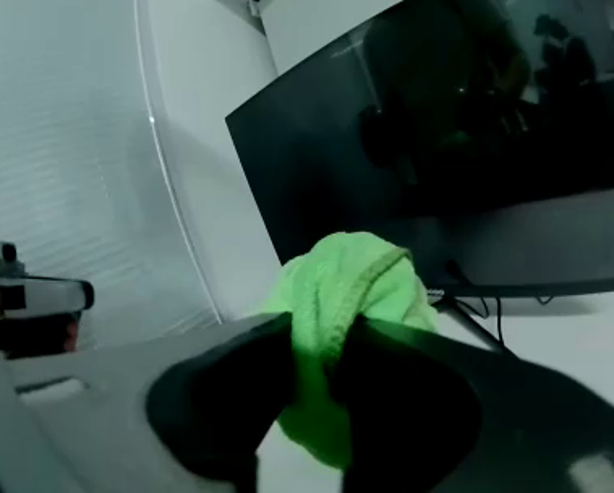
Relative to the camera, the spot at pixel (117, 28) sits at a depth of 41.6 centimetres.
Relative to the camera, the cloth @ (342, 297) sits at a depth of 10.0 centimetres.
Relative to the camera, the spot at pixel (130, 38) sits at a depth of 44.9 centimetres.
